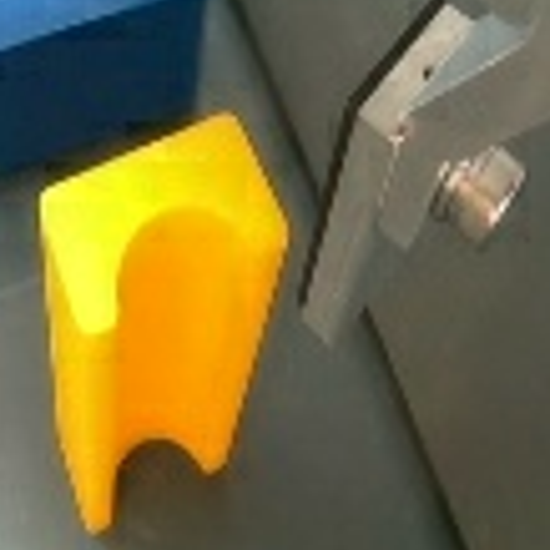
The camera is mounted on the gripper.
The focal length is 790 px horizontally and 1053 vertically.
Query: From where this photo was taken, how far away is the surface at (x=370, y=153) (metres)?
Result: 0.118 metres
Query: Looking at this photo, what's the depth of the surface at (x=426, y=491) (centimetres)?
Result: 26.4 centimetres
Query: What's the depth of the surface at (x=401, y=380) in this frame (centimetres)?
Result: 26.7 centimetres
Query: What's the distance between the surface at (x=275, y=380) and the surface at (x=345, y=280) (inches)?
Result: 5.4 inches
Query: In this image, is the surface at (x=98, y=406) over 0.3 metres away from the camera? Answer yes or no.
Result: No
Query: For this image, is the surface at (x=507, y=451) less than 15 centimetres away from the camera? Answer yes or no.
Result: No
